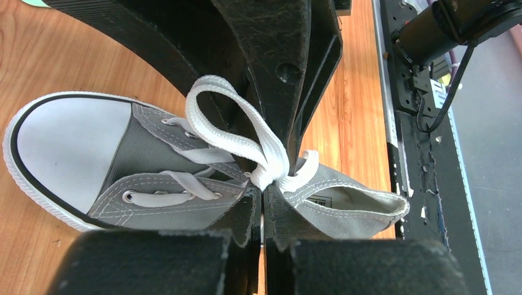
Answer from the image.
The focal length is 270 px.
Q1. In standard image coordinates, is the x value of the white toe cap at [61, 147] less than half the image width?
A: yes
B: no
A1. A

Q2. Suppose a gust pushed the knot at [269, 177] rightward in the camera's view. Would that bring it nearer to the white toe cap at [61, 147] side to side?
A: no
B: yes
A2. A

